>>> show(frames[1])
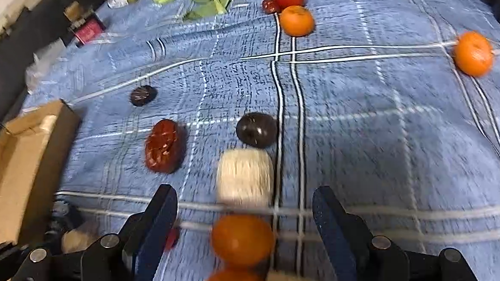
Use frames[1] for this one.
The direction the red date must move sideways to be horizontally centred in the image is right.
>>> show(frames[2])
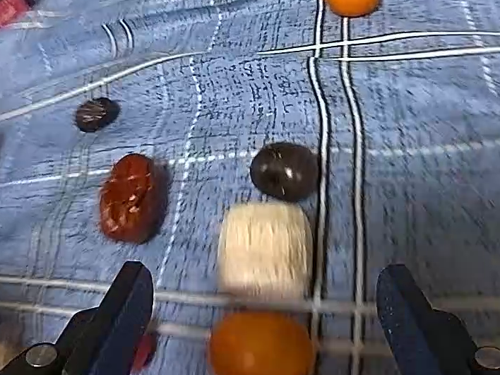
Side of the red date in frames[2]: left.
